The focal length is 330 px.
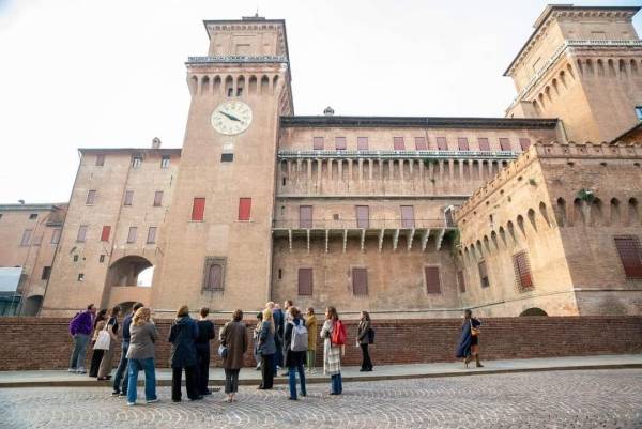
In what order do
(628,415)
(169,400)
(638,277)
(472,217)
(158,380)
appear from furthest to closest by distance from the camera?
(472,217), (638,277), (158,380), (169,400), (628,415)

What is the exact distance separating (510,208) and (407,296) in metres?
8.59

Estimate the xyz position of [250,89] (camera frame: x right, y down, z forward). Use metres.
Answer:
(-5.57, -9.95, 26.41)

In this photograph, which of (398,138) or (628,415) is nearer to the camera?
(628,415)

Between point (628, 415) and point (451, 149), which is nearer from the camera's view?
point (628, 415)

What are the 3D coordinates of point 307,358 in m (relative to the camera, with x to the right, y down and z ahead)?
(-0.40, 4.33, 9.96)

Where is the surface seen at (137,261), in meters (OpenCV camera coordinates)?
(-15.76, 4.04, 28.55)

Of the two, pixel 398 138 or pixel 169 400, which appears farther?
pixel 398 138

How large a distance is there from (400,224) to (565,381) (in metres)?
16.6

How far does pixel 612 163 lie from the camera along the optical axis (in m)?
16.1

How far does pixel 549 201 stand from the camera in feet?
50.6

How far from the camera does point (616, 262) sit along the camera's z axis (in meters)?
14.9

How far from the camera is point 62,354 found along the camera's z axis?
10461 millimetres

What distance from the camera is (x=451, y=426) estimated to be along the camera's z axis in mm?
4379

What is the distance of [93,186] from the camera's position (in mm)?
27438

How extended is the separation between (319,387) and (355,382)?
123 centimetres

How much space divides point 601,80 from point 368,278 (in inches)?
928

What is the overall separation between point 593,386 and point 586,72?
28.2 metres

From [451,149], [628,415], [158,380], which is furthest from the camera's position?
[451,149]

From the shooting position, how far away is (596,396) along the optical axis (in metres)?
5.85

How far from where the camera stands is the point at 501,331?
39.8ft

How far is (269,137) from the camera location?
24.9 m

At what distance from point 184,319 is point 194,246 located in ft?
55.1
